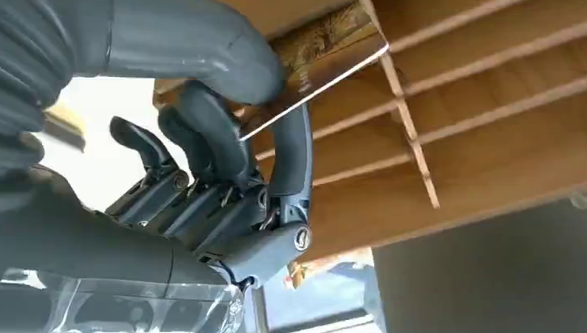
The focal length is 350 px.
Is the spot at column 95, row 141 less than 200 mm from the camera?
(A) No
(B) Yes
A
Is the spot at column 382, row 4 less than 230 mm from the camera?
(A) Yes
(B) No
A
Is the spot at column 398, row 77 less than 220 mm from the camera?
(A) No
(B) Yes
B
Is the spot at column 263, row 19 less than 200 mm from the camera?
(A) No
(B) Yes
B
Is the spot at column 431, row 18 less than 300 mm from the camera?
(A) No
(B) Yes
B
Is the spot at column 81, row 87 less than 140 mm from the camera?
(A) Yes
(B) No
B
